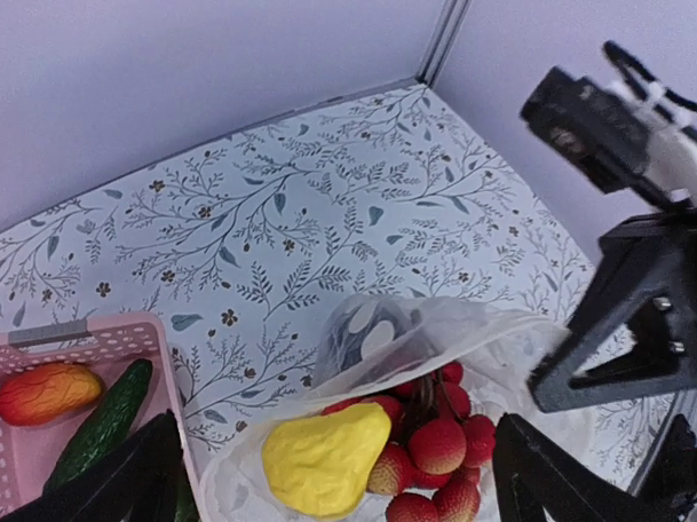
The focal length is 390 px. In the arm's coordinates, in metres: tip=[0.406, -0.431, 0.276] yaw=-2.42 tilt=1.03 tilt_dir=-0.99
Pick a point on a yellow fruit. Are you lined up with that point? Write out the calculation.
Yellow fruit: pixel (318, 458)
Going straight down, the gripper lands at: (290, 451)
Gap right in the picture ≈ 0.015 m
Gap up in the picture ≈ -0.004 m
Picture right, in the arm's axes = (cos(yaw), sin(yaw)) = (cos(-2.42), sin(-2.42)) = (-0.751, -0.661)
Picture up, in the arm's axes = (-sin(yaw), cos(yaw)) = (0.661, -0.751)
Move = gap right × picture right + gap up × picture up = 0.015 × (-0.751, -0.661) + (-0.004) × (0.661, -0.751) = (-0.014, -0.007) m
New position = tip + move = (0.406, -0.431) + (-0.014, -0.007) = (0.392, -0.438) m
Distance to move = √((-0.014)² + (-0.007)²) = 0.016 m
Lined up (within 0.02 m)? 0.016 < 0.02, so yes
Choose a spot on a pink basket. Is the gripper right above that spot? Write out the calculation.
Pink basket: pixel (123, 338)
Going straight down, the gripper lands at: (290, 451)
Gap right in the picture ≈ -0.138 m
Gap up in the picture ≈ 0.080 m
Picture right, in the arm's axes = (cos(yaw), sin(yaw)) = (cos(-2.42), sin(-2.42)) = (-0.751, -0.661)
Picture up, in the arm's axes = (-sin(yaw), cos(yaw)) = (0.661, -0.751)
Move = gap right × picture right + gap up × picture up = -0.138 × (-0.751, -0.661) + 0.080 × (0.661, -0.751) = (0.157, 0.031) m
New position = tip + move = (0.406, -0.431) + (0.157, 0.031) = (0.563, -0.400) m
Distance to move = √(0.157² + 0.031²) = 0.160 m
Lined up (within 0.02 m)? 0.160 ≥ 0.02, so no
